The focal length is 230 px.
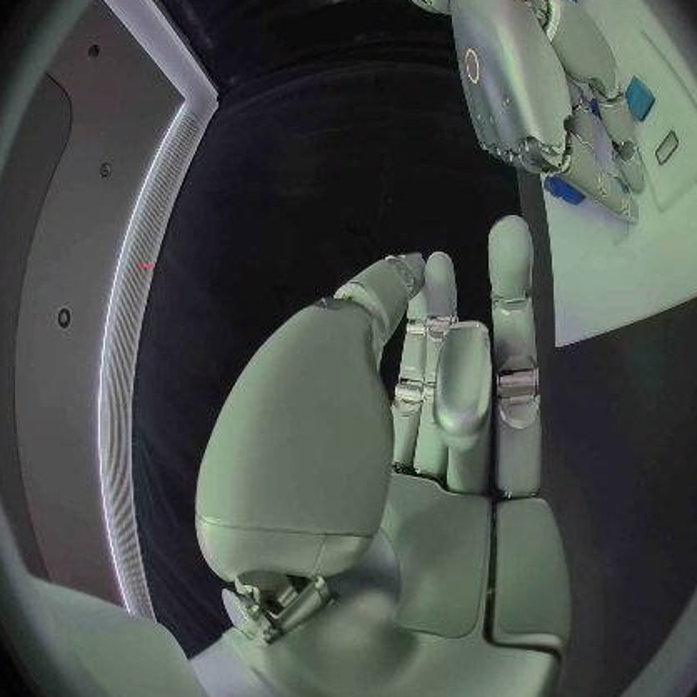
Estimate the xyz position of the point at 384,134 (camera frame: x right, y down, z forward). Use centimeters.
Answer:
(11.0, -58.0, 63.0)

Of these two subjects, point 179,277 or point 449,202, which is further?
point 179,277

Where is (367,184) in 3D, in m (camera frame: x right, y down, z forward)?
(0.054, -0.411, 0.640)

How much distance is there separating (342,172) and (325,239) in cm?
20.0

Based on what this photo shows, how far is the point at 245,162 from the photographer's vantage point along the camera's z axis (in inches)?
32.06

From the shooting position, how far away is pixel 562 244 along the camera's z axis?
0.617 ft

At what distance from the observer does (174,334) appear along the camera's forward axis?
91.2 cm

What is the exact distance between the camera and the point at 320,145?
2.292 ft

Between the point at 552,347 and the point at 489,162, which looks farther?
the point at 489,162

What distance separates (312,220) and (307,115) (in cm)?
42.2

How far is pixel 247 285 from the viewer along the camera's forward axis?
30.19 inches

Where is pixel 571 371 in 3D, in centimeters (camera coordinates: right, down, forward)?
(25.1, 2.3, 17.9)

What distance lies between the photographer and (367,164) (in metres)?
0.643

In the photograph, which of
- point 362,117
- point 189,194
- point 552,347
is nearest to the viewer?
point 552,347

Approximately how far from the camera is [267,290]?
2.418ft

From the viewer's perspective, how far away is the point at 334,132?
2.250ft

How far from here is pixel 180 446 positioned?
86.8 cm

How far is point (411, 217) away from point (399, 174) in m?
0.134

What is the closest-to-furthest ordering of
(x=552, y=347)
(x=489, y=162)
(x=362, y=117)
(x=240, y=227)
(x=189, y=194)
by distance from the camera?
(x=552, y=347)
(x=489, y=162)
(x=362, y=117)
(x=240, y=227)
(x=189, y=194)

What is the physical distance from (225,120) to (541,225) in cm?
145.3

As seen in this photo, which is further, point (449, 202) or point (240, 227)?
point (240, 227)

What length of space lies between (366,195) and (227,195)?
0.637 meters

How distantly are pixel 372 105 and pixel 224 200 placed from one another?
68.9 centimetres
